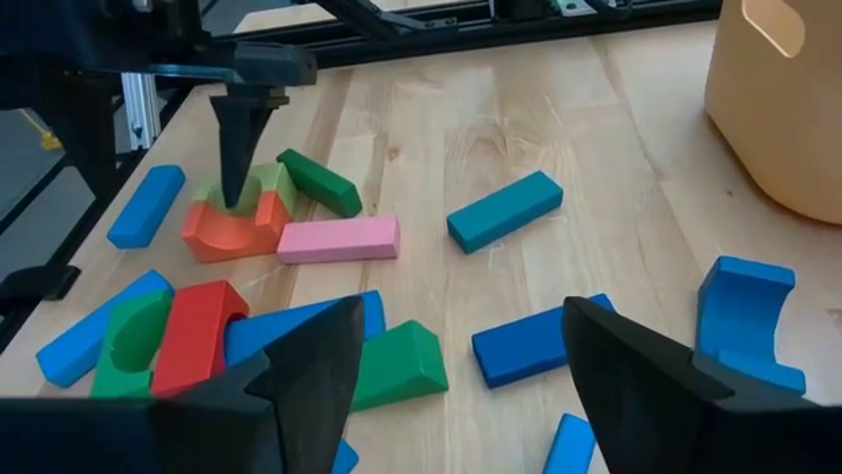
From the camera's viewpoint, is the gripper to the left of the red block at pixel <208, 304>?
(A) Yes
(B) No
-> B
in this photo, which way does the red block at pixel <208, 304> have to slide to end up at the pink bar: right or left?
(A) left
(B) right
-> B
Suppose the gripper extends 20 cm forward. Do the fingertips end up beyond the point level with the red block at pixel <208, 304>?
(A) No
(B) Yes
-> B
If the gripper moves 40 cm forward, will its fingertips overshoot the pink bar?
(A) No
(B) Yes
-> B
